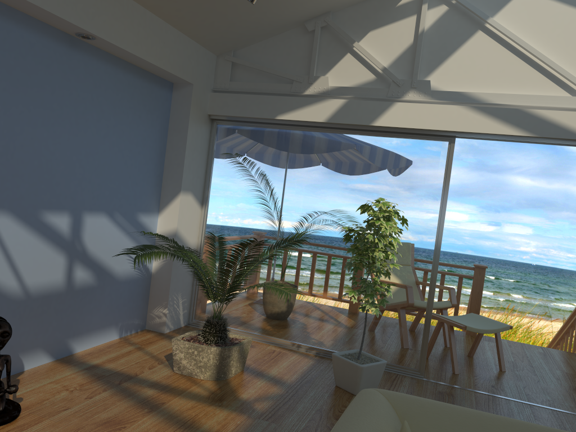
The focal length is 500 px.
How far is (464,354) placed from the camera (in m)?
4.93

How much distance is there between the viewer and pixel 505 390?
13.1 ft

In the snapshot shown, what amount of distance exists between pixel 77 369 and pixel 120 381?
1.13ft

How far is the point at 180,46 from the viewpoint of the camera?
408 centimetres

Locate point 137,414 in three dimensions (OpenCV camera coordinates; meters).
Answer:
(-0.85, 1.12, 2.83)

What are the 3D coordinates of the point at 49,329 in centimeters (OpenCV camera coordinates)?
(-162, 77, 339)

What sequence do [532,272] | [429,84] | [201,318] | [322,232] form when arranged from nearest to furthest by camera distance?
1. [429,84]
2. [322,232]
3. [201,318]
4. [532,272]

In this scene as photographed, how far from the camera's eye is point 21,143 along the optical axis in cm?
299

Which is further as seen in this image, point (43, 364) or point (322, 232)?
point (322, 232)

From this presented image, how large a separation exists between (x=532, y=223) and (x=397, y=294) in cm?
681

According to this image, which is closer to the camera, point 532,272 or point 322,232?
point 322,232

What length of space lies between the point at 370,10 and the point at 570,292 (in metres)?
7.69

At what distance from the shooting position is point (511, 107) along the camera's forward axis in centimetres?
386

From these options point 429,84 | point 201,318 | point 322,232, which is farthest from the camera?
point 201,318

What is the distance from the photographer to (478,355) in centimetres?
497

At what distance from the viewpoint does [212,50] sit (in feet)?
14.8

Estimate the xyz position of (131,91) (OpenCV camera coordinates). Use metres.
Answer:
(-1.21, -0.97, 3.88)

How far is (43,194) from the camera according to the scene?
126 inches

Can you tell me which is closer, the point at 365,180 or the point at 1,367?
the point at 1,367

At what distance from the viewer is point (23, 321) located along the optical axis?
125 inches

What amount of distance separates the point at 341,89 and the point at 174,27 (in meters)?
1.45

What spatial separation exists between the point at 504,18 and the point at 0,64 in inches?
139

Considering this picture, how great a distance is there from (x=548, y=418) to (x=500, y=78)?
254cm
